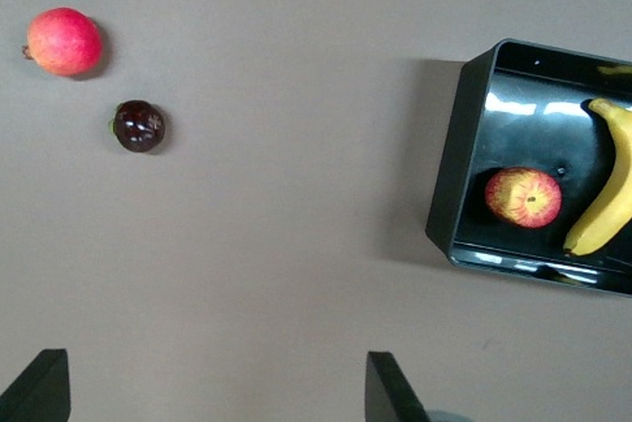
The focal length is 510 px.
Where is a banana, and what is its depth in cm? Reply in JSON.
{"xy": [627, 188], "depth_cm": 57.6}
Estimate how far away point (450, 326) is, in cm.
65.0
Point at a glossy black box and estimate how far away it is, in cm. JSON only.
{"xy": [523, 93], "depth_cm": 61.3}
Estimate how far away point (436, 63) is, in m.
0.61
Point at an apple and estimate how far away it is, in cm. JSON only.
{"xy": [523, 194], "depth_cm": 56.3}
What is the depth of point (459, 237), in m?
0.63
